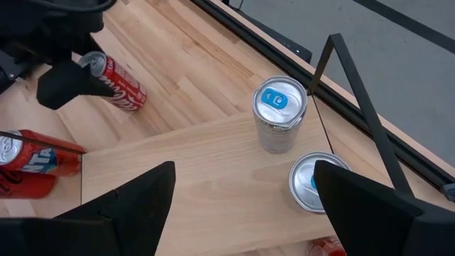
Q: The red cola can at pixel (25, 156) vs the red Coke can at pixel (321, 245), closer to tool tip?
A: the red Coke can
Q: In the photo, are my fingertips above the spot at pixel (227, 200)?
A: yes
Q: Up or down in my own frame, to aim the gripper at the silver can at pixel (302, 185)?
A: down
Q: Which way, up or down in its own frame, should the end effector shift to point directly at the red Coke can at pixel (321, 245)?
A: down
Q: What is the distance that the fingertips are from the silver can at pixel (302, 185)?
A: 106 mm
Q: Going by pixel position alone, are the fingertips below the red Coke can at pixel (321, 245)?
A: no
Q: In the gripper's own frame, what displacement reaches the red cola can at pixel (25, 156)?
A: left by 313 mm; down by 105 mm; forward by 213 mm
